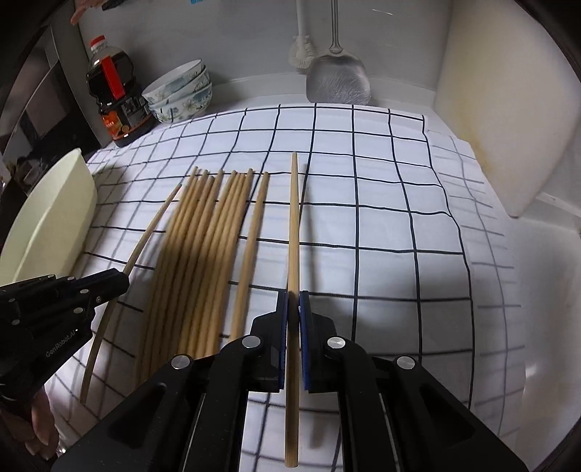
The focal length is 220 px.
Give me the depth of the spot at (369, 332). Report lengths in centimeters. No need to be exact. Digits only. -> 13
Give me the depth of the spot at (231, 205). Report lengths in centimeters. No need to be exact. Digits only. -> 19
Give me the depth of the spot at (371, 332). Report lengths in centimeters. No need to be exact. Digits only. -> 13
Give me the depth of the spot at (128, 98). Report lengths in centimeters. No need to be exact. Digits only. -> 25
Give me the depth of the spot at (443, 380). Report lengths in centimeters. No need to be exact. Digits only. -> 10
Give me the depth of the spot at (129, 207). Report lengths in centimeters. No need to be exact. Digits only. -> 21
